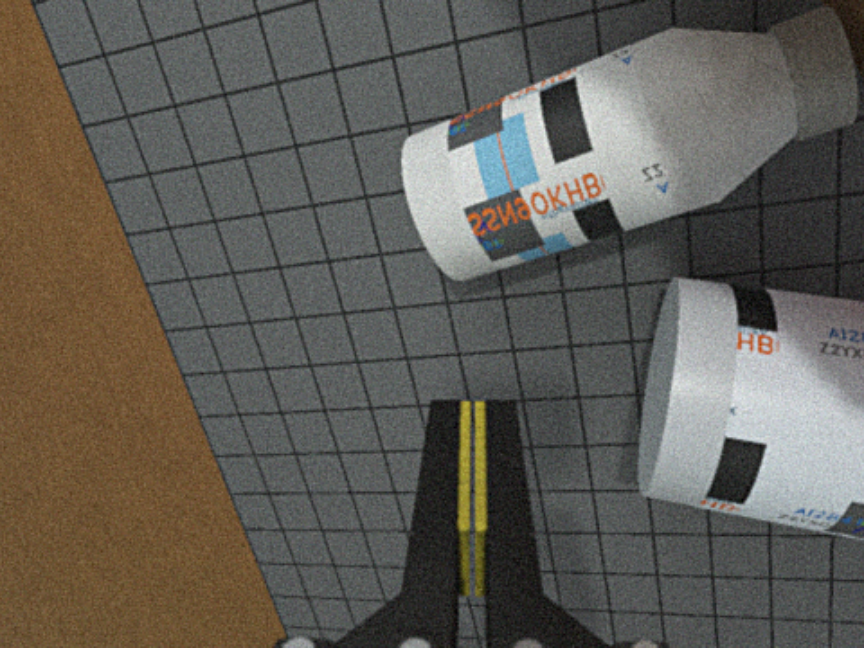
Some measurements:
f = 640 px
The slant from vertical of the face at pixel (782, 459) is 85 deg.
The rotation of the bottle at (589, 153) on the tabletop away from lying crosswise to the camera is 24 deg.
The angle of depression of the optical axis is 60 deg.
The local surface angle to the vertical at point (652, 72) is 47 deg.
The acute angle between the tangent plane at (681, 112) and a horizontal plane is 13 deg.
